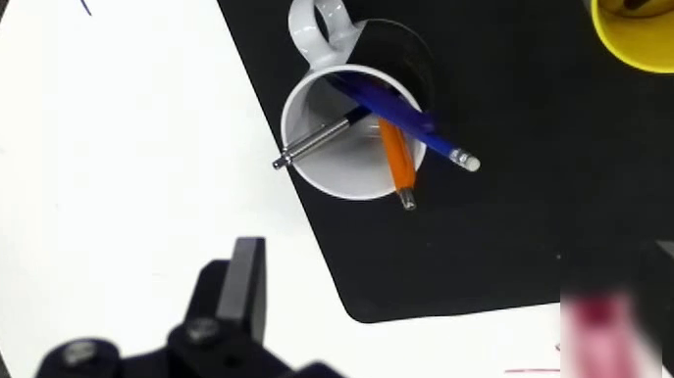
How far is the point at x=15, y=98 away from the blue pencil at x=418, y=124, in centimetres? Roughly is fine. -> approx. 37 cm
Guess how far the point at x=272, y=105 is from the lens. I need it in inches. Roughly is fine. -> approx. 20 in
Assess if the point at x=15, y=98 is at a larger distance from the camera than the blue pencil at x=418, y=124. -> yes
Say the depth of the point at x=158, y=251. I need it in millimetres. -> approx. 610 mm
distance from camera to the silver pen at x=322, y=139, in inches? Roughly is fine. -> approx. 16 in
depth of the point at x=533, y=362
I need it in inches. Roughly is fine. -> approx. 23 in
